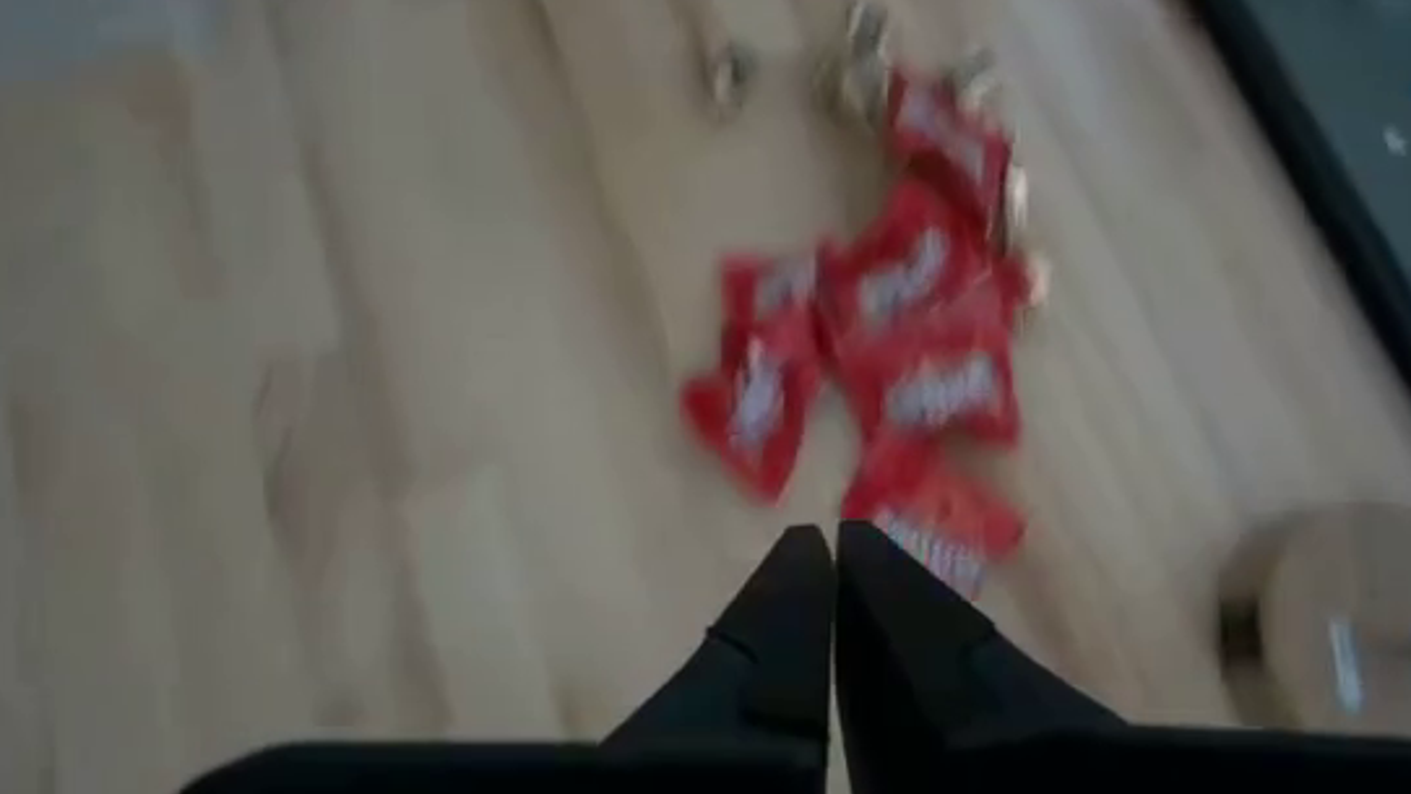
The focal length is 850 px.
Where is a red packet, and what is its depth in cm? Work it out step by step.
Location: (956, 524)
Endpoints: (862, 466), (1001, 559)
Apparent size = sqrt((1001 - 862)^2 + (559 - 466)^2) = 167 px
Real size ≈ 7.6 cm
Depth = focal length * real size / apparent size = 850 * 7.6 / 167 = 38.7 cm
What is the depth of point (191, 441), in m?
0.36
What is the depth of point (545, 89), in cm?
43.9
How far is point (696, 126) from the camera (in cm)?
44.6
